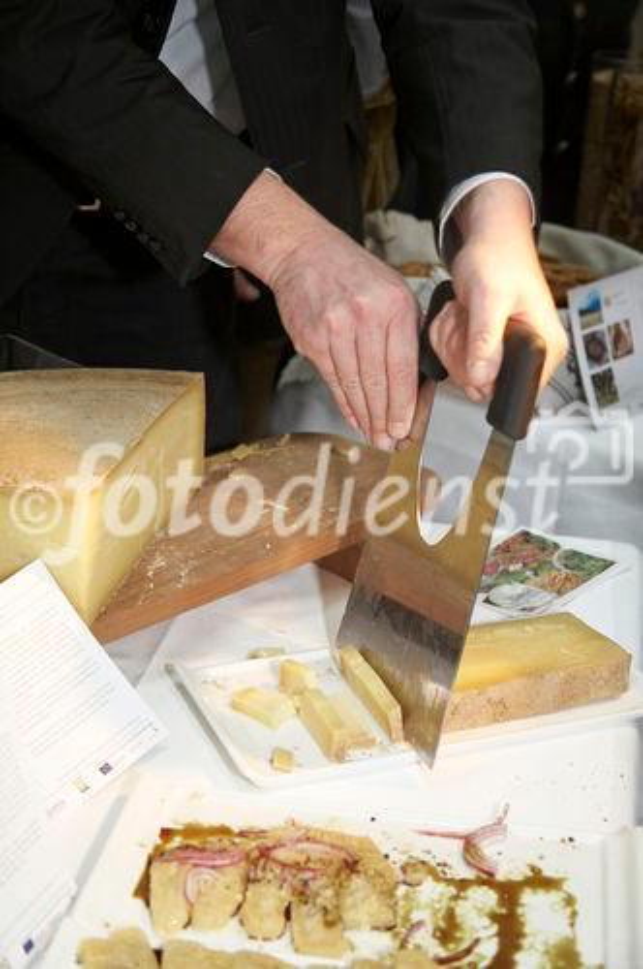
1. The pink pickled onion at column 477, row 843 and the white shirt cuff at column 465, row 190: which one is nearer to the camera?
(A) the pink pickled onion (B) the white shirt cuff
(A)
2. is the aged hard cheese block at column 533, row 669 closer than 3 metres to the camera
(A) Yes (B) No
(A)
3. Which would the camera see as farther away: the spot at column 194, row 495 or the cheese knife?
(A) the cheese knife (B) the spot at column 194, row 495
(B)
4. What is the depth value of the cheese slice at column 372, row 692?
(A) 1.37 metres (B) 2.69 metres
(A)
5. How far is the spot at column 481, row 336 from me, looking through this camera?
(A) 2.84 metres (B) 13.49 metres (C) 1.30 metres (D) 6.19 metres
(C)
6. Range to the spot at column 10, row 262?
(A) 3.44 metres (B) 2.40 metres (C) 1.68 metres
(C)
